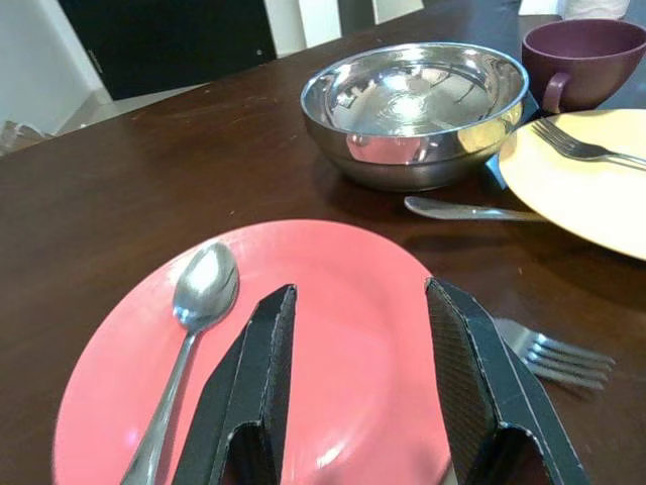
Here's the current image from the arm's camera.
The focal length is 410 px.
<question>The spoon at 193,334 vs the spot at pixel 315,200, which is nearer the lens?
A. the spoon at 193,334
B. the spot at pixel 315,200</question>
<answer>A</answer>
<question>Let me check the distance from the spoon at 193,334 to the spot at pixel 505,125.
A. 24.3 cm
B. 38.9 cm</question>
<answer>A</answer>
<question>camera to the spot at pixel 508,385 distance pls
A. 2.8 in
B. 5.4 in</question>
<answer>A</answer>
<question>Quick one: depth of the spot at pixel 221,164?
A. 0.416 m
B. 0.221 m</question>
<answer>A</answer>
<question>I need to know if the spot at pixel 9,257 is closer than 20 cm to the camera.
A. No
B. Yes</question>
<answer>A</answer>
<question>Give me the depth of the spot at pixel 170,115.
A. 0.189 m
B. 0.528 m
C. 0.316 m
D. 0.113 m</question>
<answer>B</answer>
